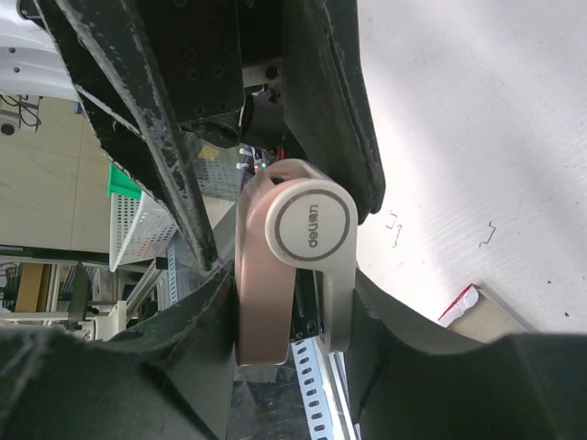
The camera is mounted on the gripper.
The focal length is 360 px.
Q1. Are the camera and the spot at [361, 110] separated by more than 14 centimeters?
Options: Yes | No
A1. No

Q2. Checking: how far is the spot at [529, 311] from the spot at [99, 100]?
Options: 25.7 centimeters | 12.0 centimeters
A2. 25.7 centimeters

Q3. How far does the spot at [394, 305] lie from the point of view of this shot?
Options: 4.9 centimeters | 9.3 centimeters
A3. 9.3 centimeters

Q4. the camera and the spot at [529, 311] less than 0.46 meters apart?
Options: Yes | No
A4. Yes

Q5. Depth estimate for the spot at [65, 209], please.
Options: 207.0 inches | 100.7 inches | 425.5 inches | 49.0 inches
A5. 100.7 inches

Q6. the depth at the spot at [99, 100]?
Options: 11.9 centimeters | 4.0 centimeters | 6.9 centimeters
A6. 11.9 centimeters

